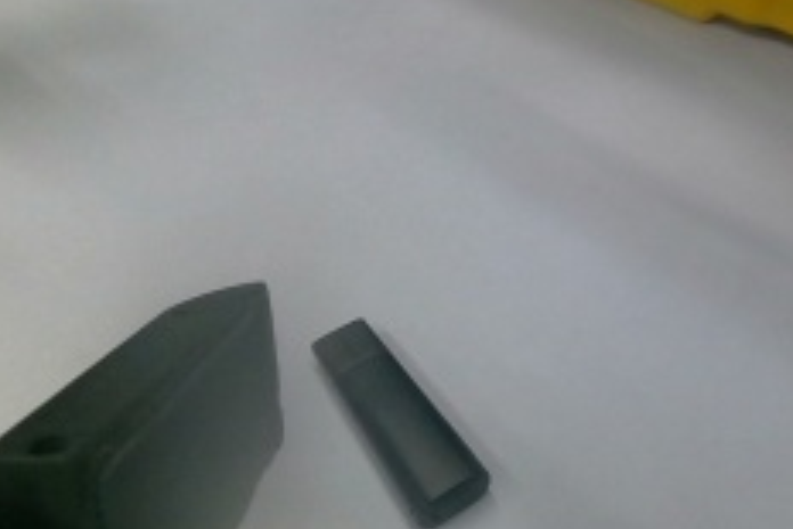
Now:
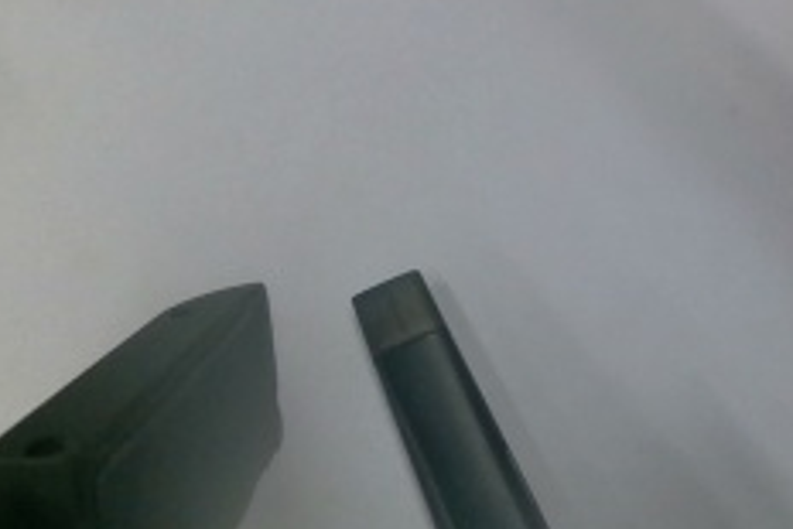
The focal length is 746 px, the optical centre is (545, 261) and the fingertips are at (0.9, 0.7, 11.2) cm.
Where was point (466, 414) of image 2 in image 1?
[413, 405]
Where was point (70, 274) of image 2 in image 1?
[63, 371]
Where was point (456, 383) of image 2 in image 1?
[401, 387]
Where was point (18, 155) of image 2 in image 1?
[9, 295]
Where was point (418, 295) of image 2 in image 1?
[364, 333]
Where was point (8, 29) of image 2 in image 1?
out of view
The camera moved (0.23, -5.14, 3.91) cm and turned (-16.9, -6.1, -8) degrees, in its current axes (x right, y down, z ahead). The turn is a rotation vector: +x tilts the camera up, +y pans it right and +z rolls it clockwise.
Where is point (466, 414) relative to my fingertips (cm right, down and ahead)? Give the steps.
Same point in image 1: (413, 405)
Lens distortion: small
Without the rotation = (413, 405) rotated by (16.9, 6.1, 8) degrees = (492, 169)
Disparity in y = 169 − 414 = -245 px
Pixels from centre = 169 − 261 = -92 px
Depth = (focal length × move down − pixels from centre × move ahead) ÷ disparity = (746 × (-5.14) − (-92) × 3.91) ÷ (-245) = (-3834.44 − (-359.72)) ÷ (-245) = -3474.72 ÷ (-245) = 14.2 cm
Right of the camera = (x − centre x) × depth ÷ focal length = (466 − 545) × 14.2 ÷ 746 = -1.5 cm
Down from the camera = (y − centre y) × depth ÷ focal length = (414 − 261) × 14.2 ÷ 746 = 2.9 cm
Offset = (right, down, depth) − fingertips = (-1.5, 2.9, 14.2) − (0.9, 0.7, 11.2) = (-2.4, 2.2, 3.0) cm
Between the fingers? no
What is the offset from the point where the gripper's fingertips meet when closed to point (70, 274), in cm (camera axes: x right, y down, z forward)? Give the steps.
Same point in image 1: (63, 371)
Lens distortion: small
Without the rotation = (63, 371) rotated by (16.9, 6.1, 8) degrees = (169, 90)
Disparity in y = 90 − 274 = -184 px
Pixels from centre = 90 − 261 = -171 px
Depth = (focal length × move down − pixels from centre × move ahead) ÷ disparity = (746 × (-5.14) − (-171) × 3.91) ÷ (-184) = (-3834.44 − (-668.61)) ÷ (-184) = -3165.83 ÷ (-184) = 17.2 cm
Right of the camera = (x − centre x) × depth ÷ focal length = (70 − 545) × 17.2 ÷ 746 = -11.0 cm
Down from the camera = (y − centre y) × depth ÷ focal length = (274 − 261) × 17.2 ÷ 746 = 0.3 cm
Offset = (right, down, depth) − fingertips = (-11.0, 0.3, 17.2) − (0.9, 0.7, 11.2) = (-11.9, -0.4, 6.0) cm
Between the fingers? no
